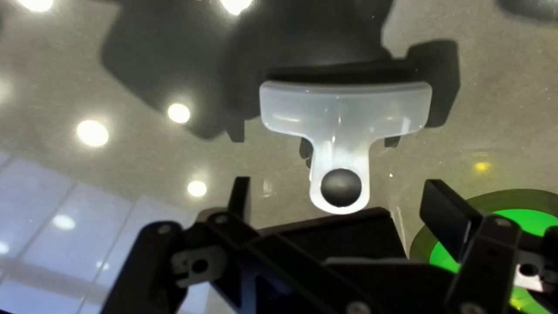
[request] From where the camera sits, does pixel 386,102 lie nearer than pixel 32,262? Return JSON.
[reply] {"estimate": true}
[request] I want the depth gap: how far behind pixel 332,28 is pixel 68,142? Use inches. Return JSON.
[reply] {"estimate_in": 2.0}
[request] Depth estimate for the white clip at pixel 344,113, please. Use inches. Return JSON.
[reply] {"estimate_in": 6.5}
[request] Which is closer to the camera if you compare pixel 73,108 and pixel 208,37? Return JSON.
[reply] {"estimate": "pixel 208,37"}
[request] Estimate depth: pixel 298,114. Use inches. Return JSON.
[reply] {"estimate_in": 6.7}
[request] Quick check: how far is the white clip at pixel 344,113 from pixel 332,28? Use inches. Return JSON.
[reply] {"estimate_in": 1.7}
